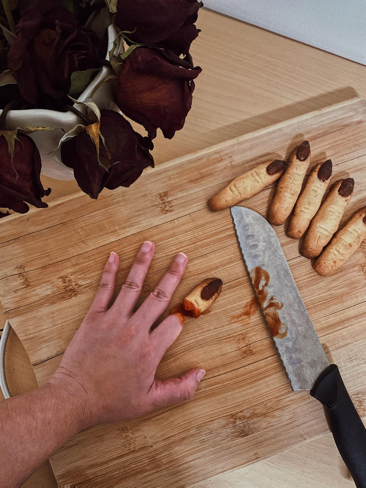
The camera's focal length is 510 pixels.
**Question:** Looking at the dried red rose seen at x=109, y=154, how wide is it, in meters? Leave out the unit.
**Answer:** 0.062

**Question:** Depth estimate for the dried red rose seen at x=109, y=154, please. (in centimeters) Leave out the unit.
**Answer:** 36.4

